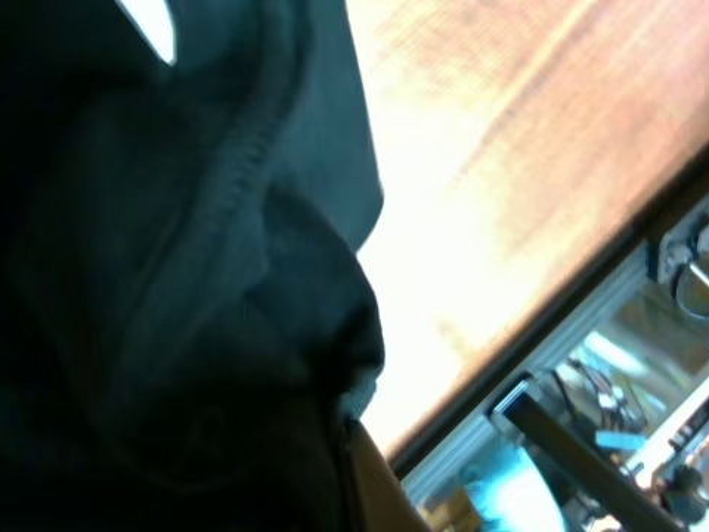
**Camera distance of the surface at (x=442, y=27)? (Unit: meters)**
approximately 0.181 meters

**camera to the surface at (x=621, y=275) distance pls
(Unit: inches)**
approximately 14.7 inches

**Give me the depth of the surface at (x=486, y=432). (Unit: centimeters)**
approximately 38.6 centimeters

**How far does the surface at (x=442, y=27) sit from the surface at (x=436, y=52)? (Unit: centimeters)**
approximately 0.9 centimeters

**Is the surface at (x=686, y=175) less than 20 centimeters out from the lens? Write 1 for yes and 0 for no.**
0

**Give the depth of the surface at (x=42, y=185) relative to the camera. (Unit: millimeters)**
approximately 127 millimeters

